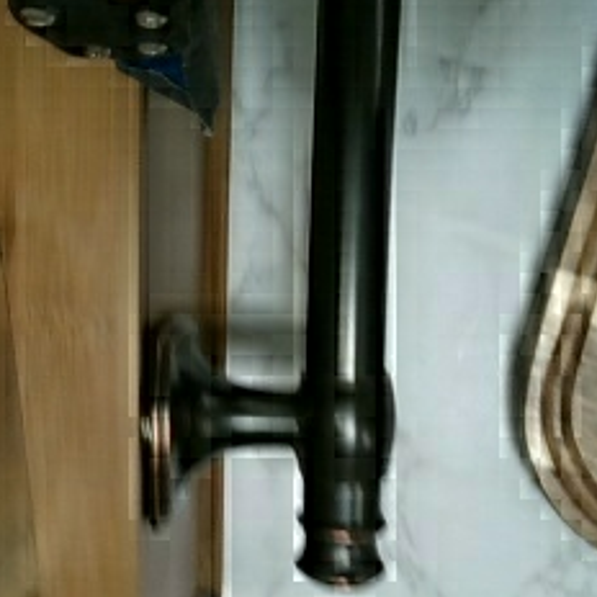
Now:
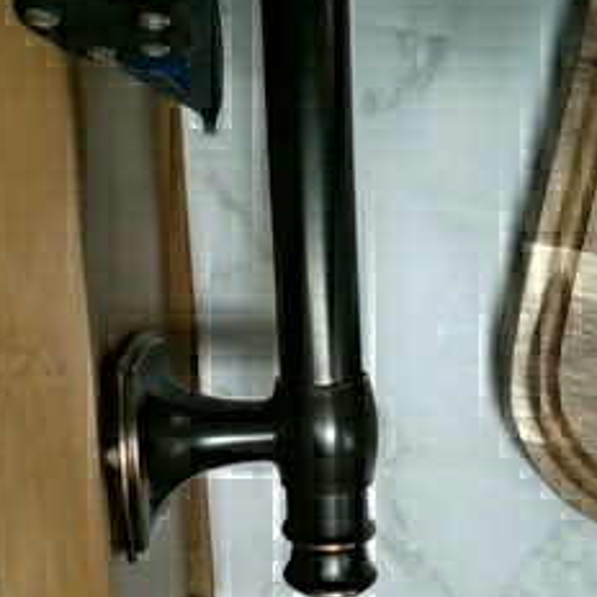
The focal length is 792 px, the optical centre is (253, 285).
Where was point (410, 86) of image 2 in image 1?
[450, 108]
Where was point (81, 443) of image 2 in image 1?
[122, 401]
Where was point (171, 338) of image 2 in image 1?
[201, 330]
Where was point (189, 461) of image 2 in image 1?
[213, 439]
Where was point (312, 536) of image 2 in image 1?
[324, 522]
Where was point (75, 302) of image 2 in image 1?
[130, 265]
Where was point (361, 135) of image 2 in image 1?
[399, 155]
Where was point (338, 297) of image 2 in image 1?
[369, 294]
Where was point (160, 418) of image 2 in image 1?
[191, 397]
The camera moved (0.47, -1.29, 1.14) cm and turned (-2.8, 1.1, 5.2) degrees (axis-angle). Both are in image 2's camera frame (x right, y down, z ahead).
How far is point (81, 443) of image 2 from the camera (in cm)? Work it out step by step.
In image 1: (122, 401)
Lens distortion: small
Without the rotation = (122, 401) rotated by (2.8, -1.1, -5.2) degrees = (117, 374)
Shift in y = 374 - 443 = -69 px
Pixels from centre = 374 - 285 = 89 px
Depth = (focal length × move down - pixels from centre × move ahead) / shift = (792 × (-1.29) - 89 × 1.14) / (-69) = (-1021.68 - 101.46) / (-69) = -1123.14 / (-69) = 16.3 cm
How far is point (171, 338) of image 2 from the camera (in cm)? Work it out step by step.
In image 1: (201, 330)
Lens distortion: small
Without the rotation = (201, 330) rotated by (2.8, -1.1, -5.2) degrees = (188, 297)
Shift in y = 297 - 338 = -41 px
Pixels from centre = 297 - 285 = 12 px
Depth = (focal length × move down - pixels from centre × move ahead) / shift = (792 × (-1.29) - 12 × 1.14) / (-41) = (-1021.68 - 13.68) / (-41) = -1035.36 / (-41) = 25.3 cm
